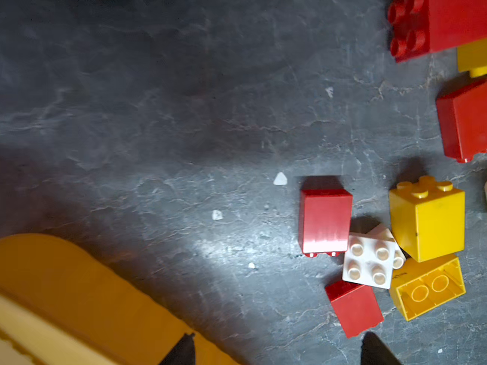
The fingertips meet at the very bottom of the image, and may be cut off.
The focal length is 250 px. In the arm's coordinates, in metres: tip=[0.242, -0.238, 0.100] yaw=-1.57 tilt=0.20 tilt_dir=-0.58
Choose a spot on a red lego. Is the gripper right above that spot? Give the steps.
Red lego: at (444, 15)
Spot straight below the gripper: (261, 241)
Gap right in the image ≈ 0.090 m
Gap up in the image ≈ 0.122 m
Image right, in the arm's axes = (cos(yaw), sin(yaw)) = (cos(-1.57), sin(-1.57)) = (0.001, -1.000)
Image up, in the arm's axes = (-sin(yaw), cos(yaw)) = (1.000, 0.001)
Move = gap right × image right + gap up × image up = 0.090 × (0.001, -1.000) + 0.122 × (1.000, 0.001) = (0.122, -0.090) m
Goal = tip + move = (0.242, -0.238) + (0.122, -0.090) = (0.364, -0.328) m
Distance to move = √(0.122² + (-0.090)²) = 0.152 m
Lined up (within 0.02 m)? 0.152 ≥ 0.02, so no
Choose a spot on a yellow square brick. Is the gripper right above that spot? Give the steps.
Yellow square brick: at (427, 204)
Spot straight below the gripper: (261, 241)
Gap right in the image ≈ 0.098 m
Gap up in the image ≈ 0.031 m
Image right, in the arm's axes = (cos(yaw), sin(yaw)) = (cos(-1.57), sin(-1.57)) = (0.001, -1.000)
Image up, in the arm's axes = (-sin(yaw), cos(yaw)) = (1.000, 0.001)
Move = gap right × image right + gap up × image up = 0.098 × (0.001, -1.000) + 0.031 × (1.000, 0.001) = (0.031, -0.098) m
Goal = tip + move = (0.242, -0.238) + (0.031, -0.098) = (0.273, -0.336) m
Distance to move = √(0.031² + (-0.098)²) = 0.103 m
Lined up (within 0.02 m)? 0.103 ≥ 0.02, so no
